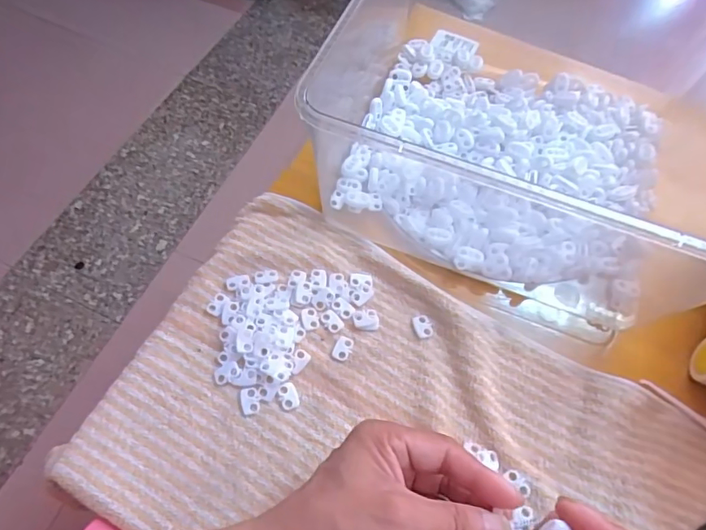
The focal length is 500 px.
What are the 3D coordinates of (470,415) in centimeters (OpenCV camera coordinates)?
(8.2, 10.6, 36.1)

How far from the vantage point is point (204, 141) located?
1114 mm

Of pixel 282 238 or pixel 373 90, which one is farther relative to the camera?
pixel 373 90

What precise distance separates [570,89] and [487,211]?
0.180 meters

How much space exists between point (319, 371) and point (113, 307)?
676mm

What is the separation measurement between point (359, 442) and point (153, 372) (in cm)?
16.4

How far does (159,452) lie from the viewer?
0.323 m

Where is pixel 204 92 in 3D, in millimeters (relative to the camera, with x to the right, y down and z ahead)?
(-363, -419, 1200)

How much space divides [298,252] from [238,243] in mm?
50

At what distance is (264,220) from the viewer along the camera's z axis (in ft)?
1.387

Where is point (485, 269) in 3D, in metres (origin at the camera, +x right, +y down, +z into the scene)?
(0.104, 0.004, 0.410)

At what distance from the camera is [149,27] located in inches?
61.98

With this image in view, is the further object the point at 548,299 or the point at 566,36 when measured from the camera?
the point at 566,36

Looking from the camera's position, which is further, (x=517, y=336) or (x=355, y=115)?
(x=355, y=115)

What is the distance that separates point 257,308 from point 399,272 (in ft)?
0.378

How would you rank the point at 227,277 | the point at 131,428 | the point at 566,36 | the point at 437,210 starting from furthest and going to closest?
1. the point at 566,36
2. the point at 437,210
3. the point at 227,277
4. the point at 131,428

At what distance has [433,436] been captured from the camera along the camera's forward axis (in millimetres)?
280

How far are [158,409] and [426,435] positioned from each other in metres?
0.183

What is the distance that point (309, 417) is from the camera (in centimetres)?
34.8

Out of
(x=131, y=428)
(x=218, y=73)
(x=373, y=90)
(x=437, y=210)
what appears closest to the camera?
(x=131, y=428)

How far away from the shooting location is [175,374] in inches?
13.80

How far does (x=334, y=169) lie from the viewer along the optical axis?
0.429 metres

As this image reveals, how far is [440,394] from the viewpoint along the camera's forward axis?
0.365 m
